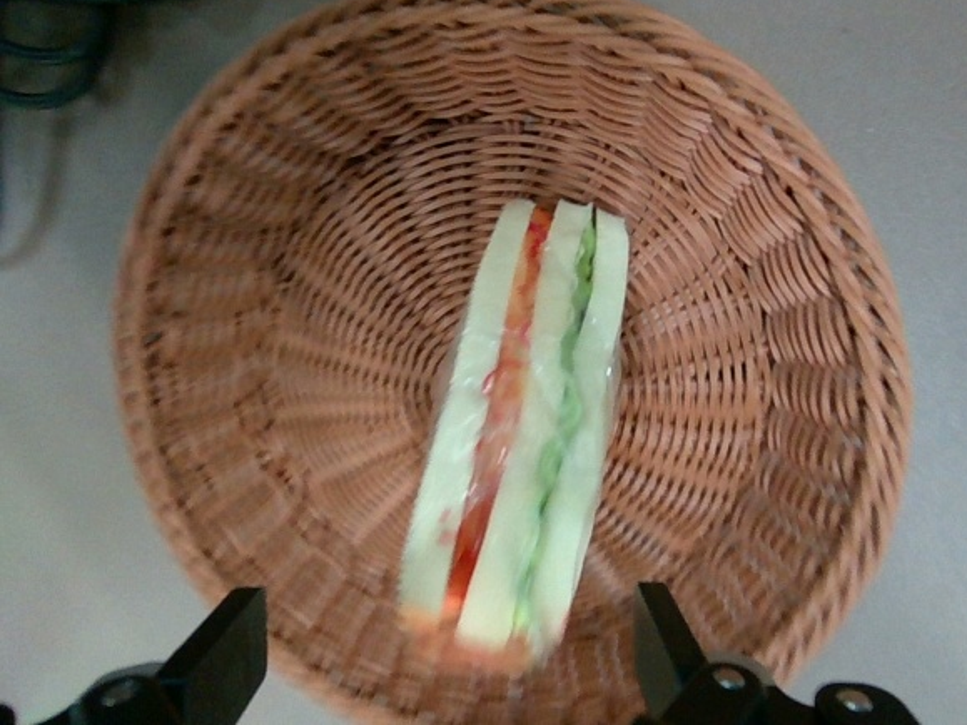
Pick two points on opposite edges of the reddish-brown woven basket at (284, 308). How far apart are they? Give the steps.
Physical size ~ 28.1 cm
Edges: (114, 349), (904, 349)
Size in pixels = 904 - 114 = 790 px
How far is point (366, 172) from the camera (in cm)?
25.8
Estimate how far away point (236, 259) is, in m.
0.261
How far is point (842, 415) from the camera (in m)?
0.214
